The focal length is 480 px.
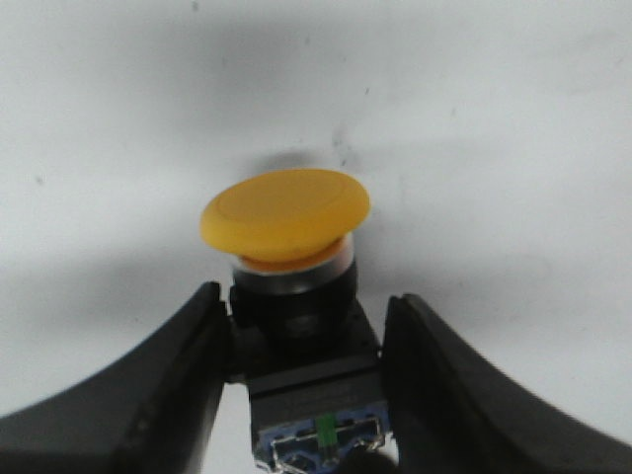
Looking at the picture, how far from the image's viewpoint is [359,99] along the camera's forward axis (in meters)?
0.155

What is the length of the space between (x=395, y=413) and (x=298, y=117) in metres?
0.090

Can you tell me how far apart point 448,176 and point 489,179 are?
0.049 ft

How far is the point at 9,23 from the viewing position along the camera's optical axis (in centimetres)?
13.3

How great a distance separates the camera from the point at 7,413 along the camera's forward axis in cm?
15.6

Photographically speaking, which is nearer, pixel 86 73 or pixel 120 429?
pixel 120 429

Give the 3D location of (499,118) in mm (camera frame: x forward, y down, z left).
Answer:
(164, -33, -61)

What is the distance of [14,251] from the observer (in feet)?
0.485

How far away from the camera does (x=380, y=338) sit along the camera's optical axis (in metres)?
0.172

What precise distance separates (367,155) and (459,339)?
8.0 centimetres

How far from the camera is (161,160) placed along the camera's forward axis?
0.489ft

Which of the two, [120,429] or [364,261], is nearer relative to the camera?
[120,429]

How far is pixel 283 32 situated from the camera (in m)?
0.146

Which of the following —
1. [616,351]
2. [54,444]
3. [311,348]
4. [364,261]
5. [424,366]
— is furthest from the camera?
[616,351]

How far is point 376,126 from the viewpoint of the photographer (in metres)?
0.158

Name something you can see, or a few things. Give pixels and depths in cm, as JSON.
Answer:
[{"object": "yellow mushroom cap", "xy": [287, 211], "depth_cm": 10.9}]

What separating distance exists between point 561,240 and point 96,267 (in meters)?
0.160

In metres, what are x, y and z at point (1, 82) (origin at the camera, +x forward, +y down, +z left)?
(0.137, -0.037, 0.088)
